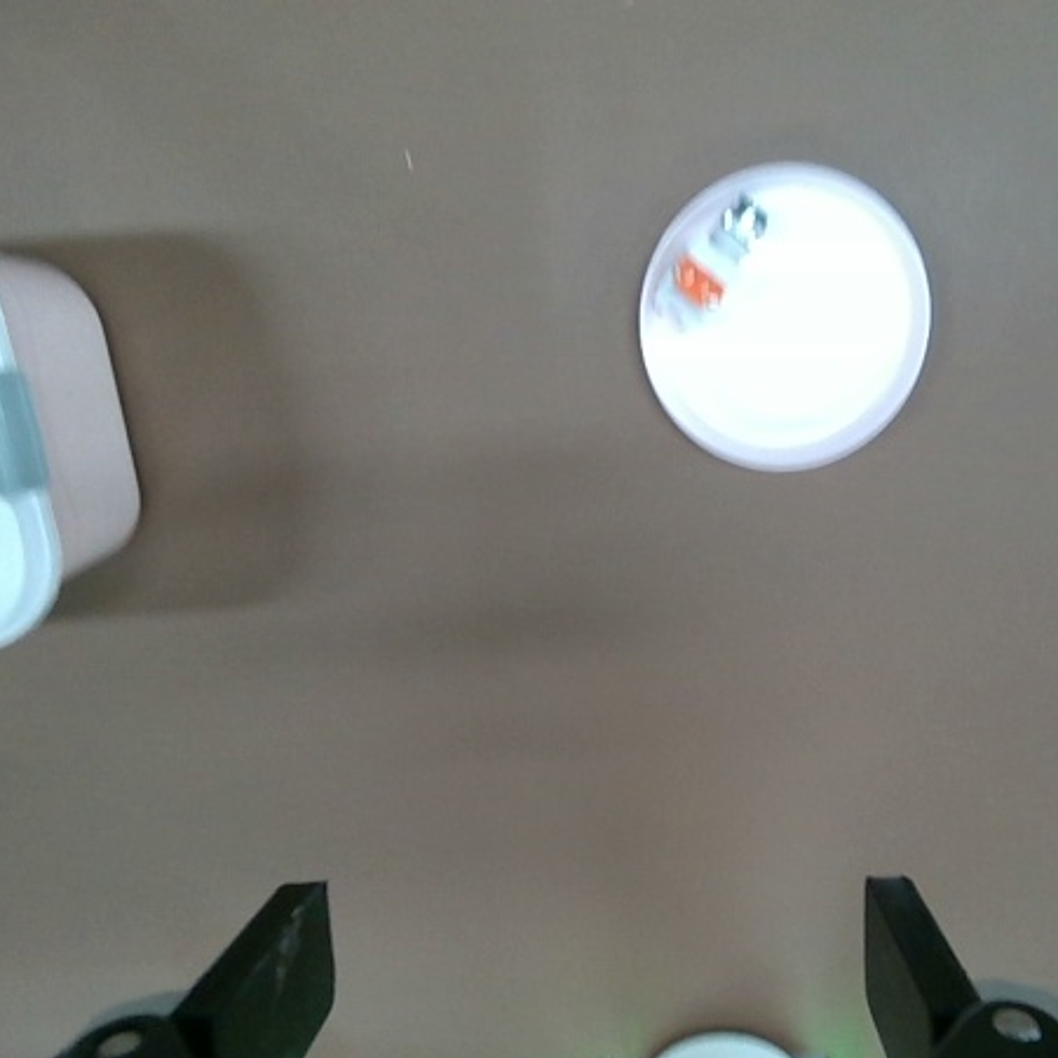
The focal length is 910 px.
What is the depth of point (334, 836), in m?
0.703
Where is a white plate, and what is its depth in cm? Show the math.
Location: (805, 362)
Edges: (785, 165), (785, 470)
Size in the image = 470 - 165 = 305 px
Real size ≈ 19.1 cm
Depth = focal length · real size / size in the image = 910 · 19.1 / 305 = 57.0 cm
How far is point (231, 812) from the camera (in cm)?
69.9
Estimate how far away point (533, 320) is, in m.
0.598
